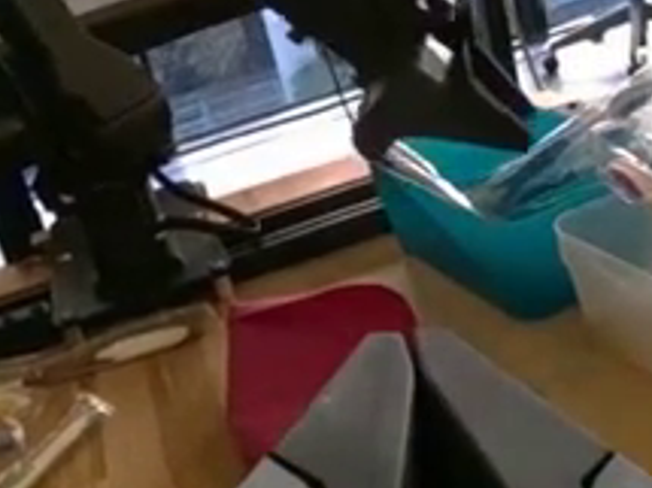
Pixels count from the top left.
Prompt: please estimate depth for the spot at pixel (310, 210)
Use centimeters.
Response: Roughly 75.2 centimeters.

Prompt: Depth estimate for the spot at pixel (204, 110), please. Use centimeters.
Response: Maybe 368.3 centimeters.

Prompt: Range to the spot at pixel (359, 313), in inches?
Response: 21.7 inches, roughly.

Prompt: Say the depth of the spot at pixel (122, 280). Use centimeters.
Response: That's 68.4 centimeters.

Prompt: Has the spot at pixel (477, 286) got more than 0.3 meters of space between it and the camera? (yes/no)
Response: Yes

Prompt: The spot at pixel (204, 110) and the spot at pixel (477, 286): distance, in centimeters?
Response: About 317.8 centimeters apart.

